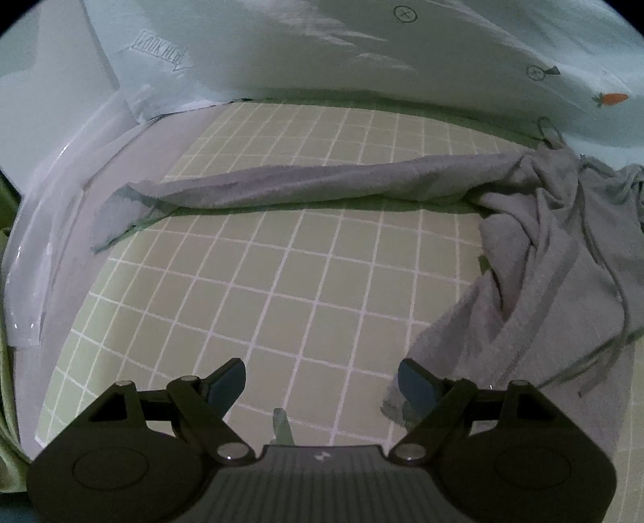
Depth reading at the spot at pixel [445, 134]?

36.6 cm

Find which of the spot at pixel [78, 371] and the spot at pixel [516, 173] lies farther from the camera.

the spot at pixel [516, 173]

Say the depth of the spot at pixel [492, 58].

26.5 cm

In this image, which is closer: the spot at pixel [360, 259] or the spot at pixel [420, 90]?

the spot at pixel [360, 259]

